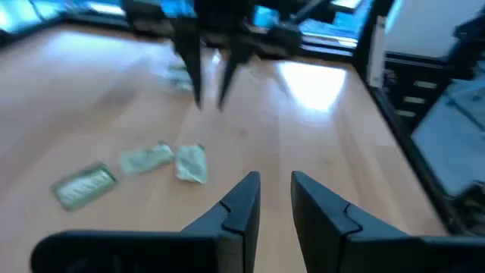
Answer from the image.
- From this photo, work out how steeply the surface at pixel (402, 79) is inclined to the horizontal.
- 86 deg
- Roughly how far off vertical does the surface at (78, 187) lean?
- 88 deg
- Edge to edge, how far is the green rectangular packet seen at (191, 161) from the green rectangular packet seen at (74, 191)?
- 65 millimeters
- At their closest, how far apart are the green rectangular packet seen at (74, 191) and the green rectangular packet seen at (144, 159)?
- 13 millimeters
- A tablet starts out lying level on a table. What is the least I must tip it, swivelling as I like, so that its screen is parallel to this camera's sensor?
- 49 deg
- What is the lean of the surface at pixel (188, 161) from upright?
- 88 deg
